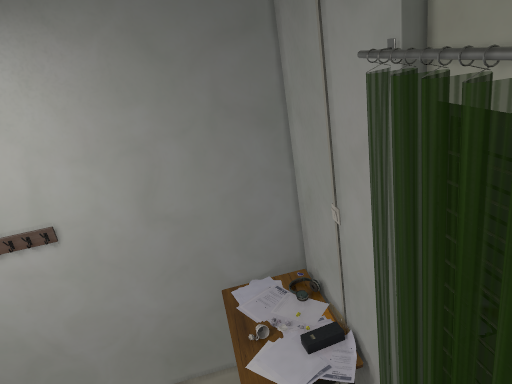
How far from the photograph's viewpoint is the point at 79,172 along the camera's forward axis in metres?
2.197

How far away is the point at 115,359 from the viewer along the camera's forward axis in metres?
2.676

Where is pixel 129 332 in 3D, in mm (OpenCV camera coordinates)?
(-881, 978, 2625)

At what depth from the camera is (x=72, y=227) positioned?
2297mm

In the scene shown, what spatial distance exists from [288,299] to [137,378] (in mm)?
1334

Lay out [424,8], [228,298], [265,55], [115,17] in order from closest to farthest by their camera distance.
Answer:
[424,8]
[115,17]
[265,55]
[228,298]

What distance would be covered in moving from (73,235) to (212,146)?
1014 mm

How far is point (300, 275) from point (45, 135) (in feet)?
5.900

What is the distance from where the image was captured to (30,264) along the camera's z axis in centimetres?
232.0

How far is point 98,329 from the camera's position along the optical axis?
2568 millimetres

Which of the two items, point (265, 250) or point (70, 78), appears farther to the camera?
point (265, 250)

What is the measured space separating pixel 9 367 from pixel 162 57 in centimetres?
227.3

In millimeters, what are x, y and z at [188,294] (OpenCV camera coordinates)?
(-469, 712, 2620)

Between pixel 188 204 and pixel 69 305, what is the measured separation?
1033 millimetres

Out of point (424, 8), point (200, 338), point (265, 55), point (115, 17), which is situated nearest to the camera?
point (424, 8)

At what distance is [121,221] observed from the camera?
2.347 metres

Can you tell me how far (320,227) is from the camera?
2180 millimetres

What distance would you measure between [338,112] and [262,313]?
1.338m

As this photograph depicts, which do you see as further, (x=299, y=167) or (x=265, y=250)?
(x=265, y=250)

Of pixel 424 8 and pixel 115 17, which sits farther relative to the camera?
pixel 115 17

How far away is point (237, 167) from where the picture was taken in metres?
2.384

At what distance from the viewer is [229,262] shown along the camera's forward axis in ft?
8.537

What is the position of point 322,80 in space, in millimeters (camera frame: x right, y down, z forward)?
(286, -479, 1620)
